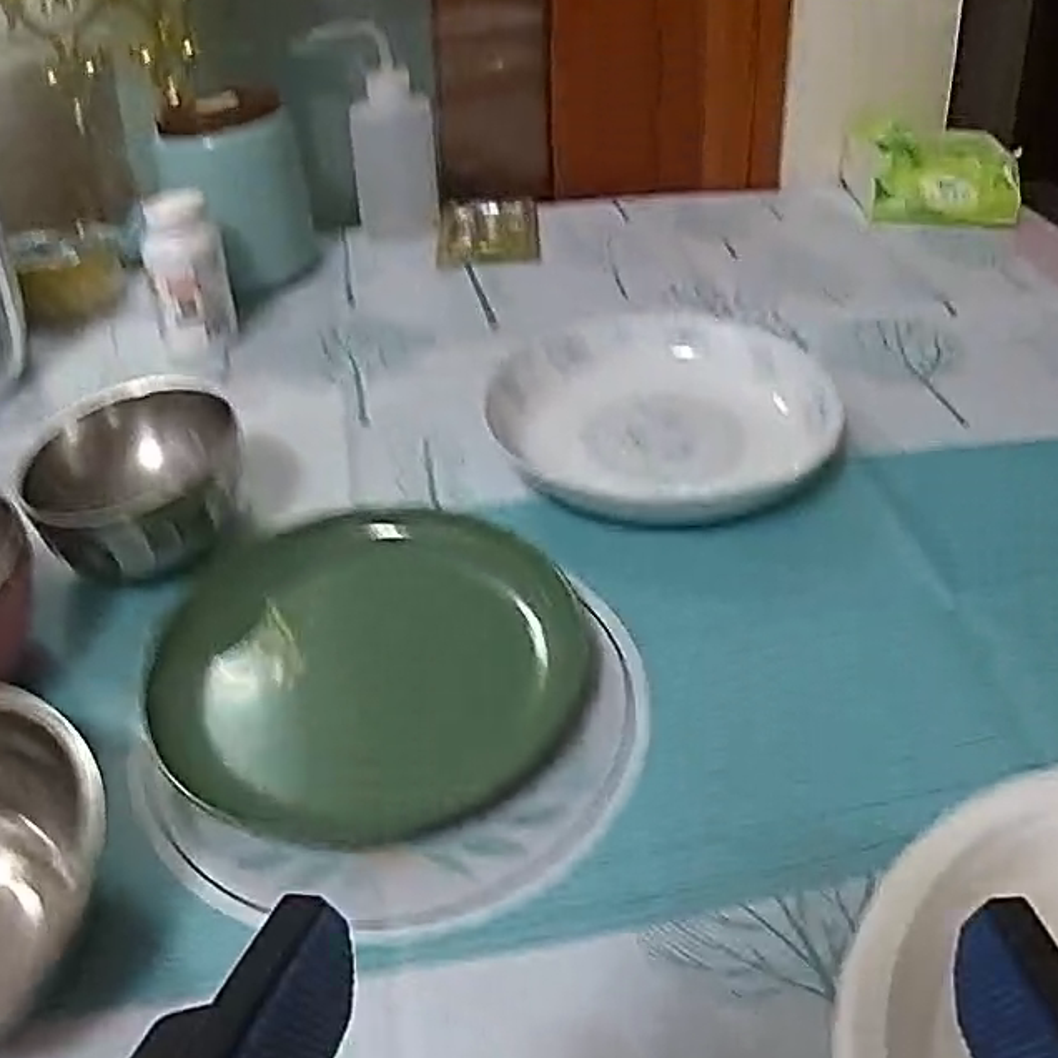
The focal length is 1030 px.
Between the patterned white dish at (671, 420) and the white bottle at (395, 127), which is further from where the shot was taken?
The white bottle

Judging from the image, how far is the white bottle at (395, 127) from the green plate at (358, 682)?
Approx. 473 mm

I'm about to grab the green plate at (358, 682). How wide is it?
Approx. 176 mm

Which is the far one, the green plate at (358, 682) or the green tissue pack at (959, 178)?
The green tissue pack

